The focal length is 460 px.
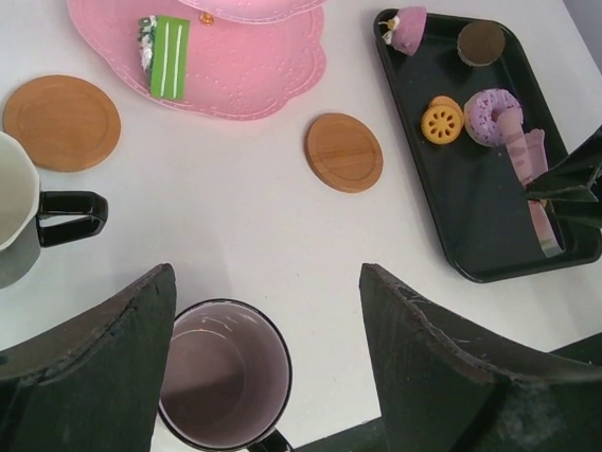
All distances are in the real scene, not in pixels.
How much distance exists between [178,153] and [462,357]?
36.5 centimetres

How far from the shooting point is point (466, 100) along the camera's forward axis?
1.923ft

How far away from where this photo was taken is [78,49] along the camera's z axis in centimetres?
39.8

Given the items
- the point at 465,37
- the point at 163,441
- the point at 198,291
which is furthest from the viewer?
the point at 465,37

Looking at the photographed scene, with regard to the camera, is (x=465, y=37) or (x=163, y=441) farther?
(x=465, y=37)

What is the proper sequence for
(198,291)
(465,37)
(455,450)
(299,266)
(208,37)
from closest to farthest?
(455,450), (198,291), (299,266), (208,37), (465,37)

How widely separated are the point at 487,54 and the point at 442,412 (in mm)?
603

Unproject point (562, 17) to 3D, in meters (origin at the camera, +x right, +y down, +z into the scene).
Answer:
(0.421, -0.337, 0.752)

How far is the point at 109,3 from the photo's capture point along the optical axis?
414mm

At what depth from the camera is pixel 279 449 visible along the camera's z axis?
28.3 centimetres

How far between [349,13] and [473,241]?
308 millimetres

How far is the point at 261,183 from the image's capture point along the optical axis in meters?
0.43

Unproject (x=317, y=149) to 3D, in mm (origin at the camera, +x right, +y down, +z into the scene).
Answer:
(16, -78, 460)

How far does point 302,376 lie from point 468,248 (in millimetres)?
239

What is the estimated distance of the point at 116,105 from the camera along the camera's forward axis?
394 mm

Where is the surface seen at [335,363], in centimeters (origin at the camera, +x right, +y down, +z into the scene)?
(2.9, 11.9, 39.9)

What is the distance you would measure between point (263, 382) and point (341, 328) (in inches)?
4.44

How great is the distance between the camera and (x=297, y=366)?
0.38m

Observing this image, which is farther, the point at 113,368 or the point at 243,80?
the point at 243,80

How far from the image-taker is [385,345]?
0.392 feet

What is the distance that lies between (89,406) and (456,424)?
62mm

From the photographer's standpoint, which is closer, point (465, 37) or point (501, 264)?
point (501, 264)

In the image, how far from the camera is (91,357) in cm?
7.8
